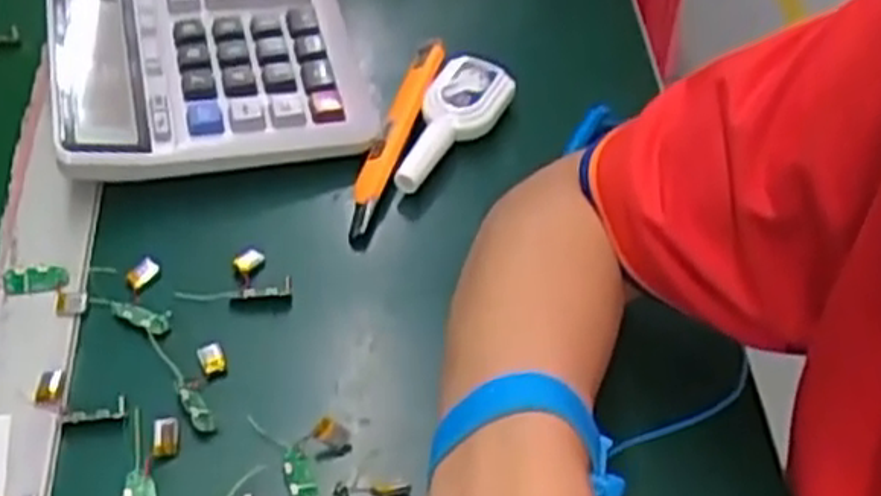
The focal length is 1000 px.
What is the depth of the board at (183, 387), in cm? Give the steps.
Endpoints: (152, 334), (202, 434)
Real span ≈ 4.9 cm
Span in pixels = √((202 - 152)² + (434 - 334)²) = 112 px
Distance from the camera = focal length × real span / span in pixels = 1000 × 4.9 / 112 = 43.8 cm
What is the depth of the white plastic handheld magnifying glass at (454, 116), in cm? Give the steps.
Endpoints: (492, 62), (401, 193)
Real span ≈ 8.2 cm
Span in pixels = √((492 - 401)² + (193 - 62)²) = 160 px
Distance from the camera = focal length × real span / span in pixels = 1000 × 8.2 / 160 = 51.2 cm
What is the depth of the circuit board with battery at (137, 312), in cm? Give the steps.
Endpoints: (148, 256), (148, 335)
Real span ≈ 3.7 cm
Span in pixels = 335 - 256 = 79 px
Distance from the camera = focal length × real span / span in pixels = 1000 × 3.7 / 79 = 46.8 cm
